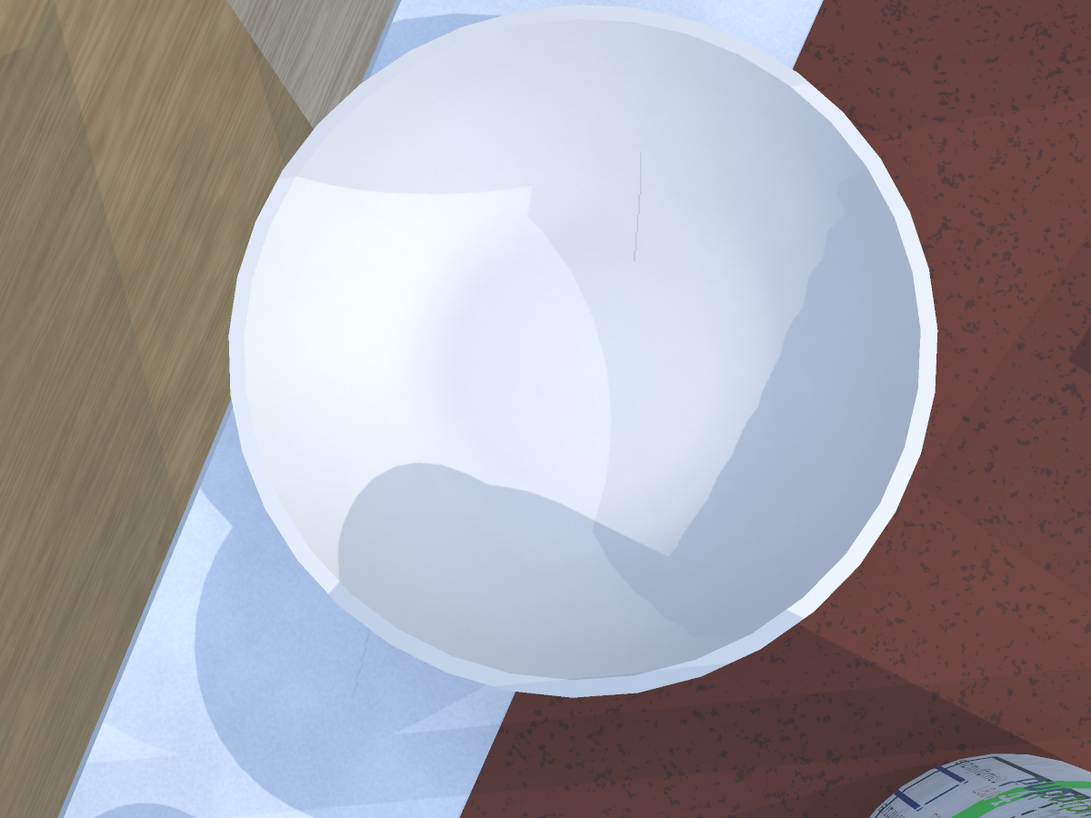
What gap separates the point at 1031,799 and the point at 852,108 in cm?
14.5

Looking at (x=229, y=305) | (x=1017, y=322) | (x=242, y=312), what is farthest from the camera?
(x=229, y=305)

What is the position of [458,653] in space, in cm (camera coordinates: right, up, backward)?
(-1.6, -4.4, -19.8)

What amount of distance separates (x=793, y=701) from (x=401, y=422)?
0.098 m

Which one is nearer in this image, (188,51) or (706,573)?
(706,573)

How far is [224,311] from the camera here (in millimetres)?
955

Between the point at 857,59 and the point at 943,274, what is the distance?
2.04 inches

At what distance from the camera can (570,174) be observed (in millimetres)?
237

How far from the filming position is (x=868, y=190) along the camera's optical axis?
20.7 cm

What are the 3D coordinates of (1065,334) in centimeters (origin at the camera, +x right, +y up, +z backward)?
(10.8, 1.6, -23.1)

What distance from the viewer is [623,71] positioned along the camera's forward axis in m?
0.223

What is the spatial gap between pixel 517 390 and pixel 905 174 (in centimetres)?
9.6

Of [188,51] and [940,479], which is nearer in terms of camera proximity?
[940,479]

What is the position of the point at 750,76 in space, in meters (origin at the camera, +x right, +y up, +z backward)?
(0.040, 0.064, -0.213)

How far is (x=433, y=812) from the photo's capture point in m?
0.225

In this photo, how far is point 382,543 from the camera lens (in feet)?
0.705

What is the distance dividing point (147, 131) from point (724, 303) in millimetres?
621

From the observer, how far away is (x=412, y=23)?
10.00 inches

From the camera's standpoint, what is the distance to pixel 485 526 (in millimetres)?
227

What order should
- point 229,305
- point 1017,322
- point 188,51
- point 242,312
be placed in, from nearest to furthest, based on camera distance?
point 242,312 < point 1017,322 < point 188,51 < point 229,305

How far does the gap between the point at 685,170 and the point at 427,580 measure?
100 millimetres

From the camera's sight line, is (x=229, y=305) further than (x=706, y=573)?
Yes

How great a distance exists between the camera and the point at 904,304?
0.204 metres
